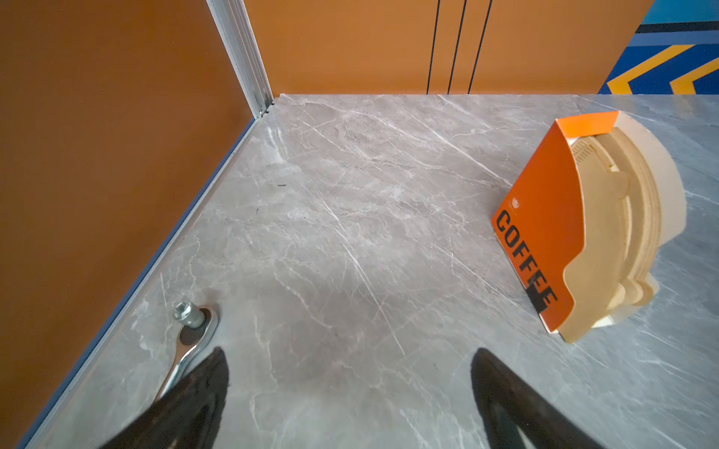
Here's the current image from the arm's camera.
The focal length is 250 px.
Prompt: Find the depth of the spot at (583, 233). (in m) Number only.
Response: 0.164

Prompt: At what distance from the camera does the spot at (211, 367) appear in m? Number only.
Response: 0.083

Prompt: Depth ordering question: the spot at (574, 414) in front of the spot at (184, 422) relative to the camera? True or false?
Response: False.

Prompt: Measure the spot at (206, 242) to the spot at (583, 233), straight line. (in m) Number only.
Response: 0.355

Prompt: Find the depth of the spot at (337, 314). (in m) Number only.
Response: 0.236

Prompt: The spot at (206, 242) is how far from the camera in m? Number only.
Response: 0.305

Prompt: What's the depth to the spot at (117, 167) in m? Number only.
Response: 0.270

